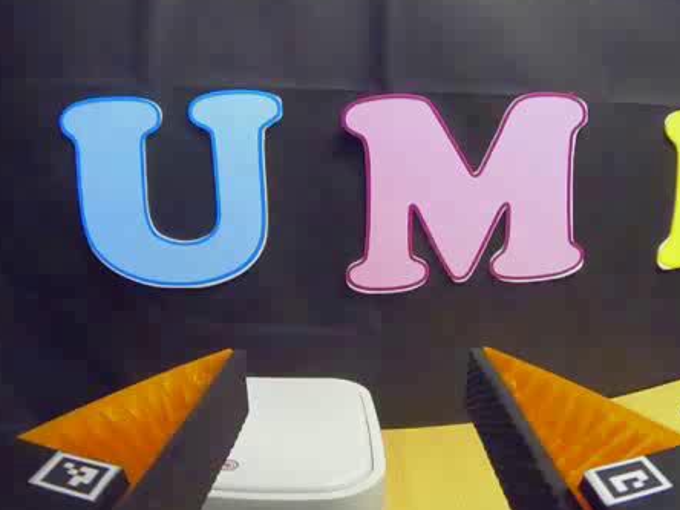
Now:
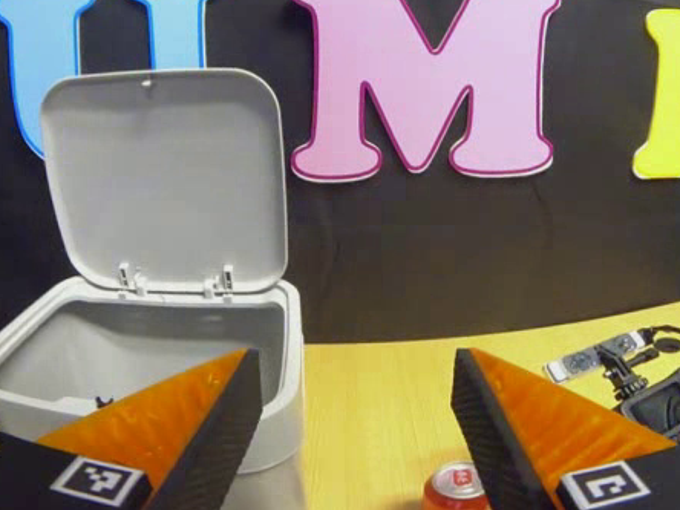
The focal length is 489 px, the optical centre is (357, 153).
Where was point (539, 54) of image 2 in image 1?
[569, 168]
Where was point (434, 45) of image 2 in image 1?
[474, 168]
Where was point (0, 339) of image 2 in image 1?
hidden
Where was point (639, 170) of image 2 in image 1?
[663, 262]
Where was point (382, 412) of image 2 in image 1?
[432, 494]
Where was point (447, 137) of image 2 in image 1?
[488, 249]
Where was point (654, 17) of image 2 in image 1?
[673, 119]
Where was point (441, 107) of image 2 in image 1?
[482, 224]
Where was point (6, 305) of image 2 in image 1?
[64, 395]
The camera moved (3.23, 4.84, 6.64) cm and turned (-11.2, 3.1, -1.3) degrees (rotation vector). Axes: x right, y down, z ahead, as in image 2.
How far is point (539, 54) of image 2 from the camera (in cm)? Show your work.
Match in image 1: (569, 168)
Lens distortion: too large to triangulate
Estimated depth ≈ 62.4 cm
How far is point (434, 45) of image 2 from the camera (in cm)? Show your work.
Match in image 1: (474, 168)
Lens distortion: too large to triangulate
Estimated depth ≈ 61.3 cm
